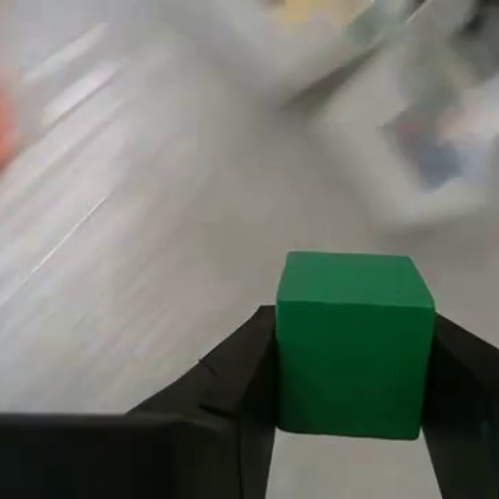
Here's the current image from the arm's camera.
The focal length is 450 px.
Looking at the green block @ (355, 302), how wide is it? Report lengths in mm.
Answer: 29 millimetres
What distance separates the green block @ (355, 302) from the camera? Report lengths in mm.
Answer: 83 millimetres
